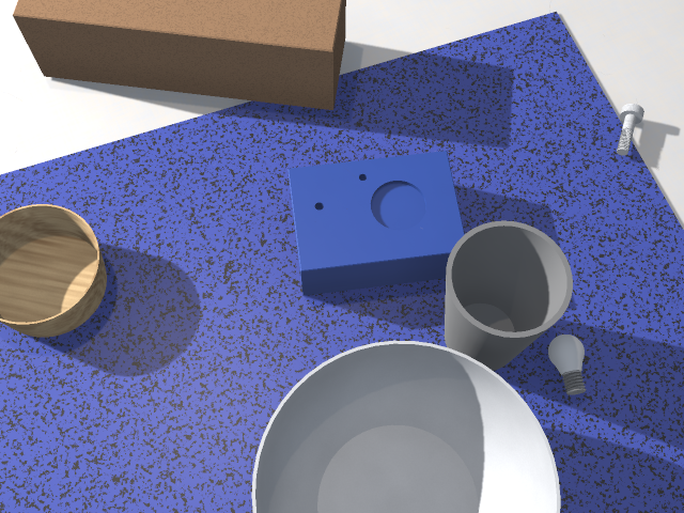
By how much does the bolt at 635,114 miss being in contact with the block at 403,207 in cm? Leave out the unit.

12

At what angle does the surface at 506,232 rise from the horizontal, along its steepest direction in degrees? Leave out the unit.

84

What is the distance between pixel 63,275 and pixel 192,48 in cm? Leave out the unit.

17

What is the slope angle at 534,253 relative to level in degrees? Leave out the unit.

84

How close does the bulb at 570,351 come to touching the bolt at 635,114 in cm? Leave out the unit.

14

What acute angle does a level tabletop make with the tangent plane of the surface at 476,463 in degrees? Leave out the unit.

43

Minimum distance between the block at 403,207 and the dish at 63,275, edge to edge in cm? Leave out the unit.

12

